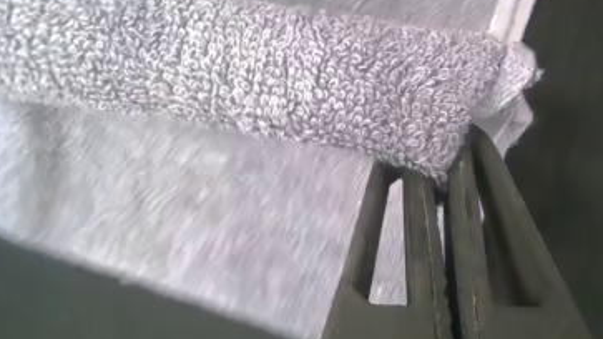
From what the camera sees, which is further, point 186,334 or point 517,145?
point 186,334

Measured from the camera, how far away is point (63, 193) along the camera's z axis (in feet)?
0.712

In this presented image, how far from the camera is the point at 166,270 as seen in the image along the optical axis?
0.211 meters

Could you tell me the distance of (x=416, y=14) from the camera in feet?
0.583

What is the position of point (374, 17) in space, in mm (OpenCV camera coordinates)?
(25, -52, 182)

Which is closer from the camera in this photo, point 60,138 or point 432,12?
point 432,12

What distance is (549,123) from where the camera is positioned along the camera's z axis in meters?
0.171

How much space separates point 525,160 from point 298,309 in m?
0.097

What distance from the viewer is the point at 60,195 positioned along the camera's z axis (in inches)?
8.56

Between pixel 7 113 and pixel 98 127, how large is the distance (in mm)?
34

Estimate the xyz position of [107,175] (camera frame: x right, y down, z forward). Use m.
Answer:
(-0.070, 0.002, 0.213)

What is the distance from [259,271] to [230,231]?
0.71 inches

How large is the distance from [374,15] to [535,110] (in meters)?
0.064

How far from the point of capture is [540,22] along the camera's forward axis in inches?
6.59

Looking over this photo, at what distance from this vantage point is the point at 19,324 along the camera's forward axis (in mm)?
229

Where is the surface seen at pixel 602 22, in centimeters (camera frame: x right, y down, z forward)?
(9.8, -4.8, 16.2)

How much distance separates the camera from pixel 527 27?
0.168 m

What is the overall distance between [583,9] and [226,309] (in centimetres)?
16.4

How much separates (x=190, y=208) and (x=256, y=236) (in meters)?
0.027

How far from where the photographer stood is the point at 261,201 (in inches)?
7.79

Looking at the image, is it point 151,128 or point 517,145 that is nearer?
point 517,145
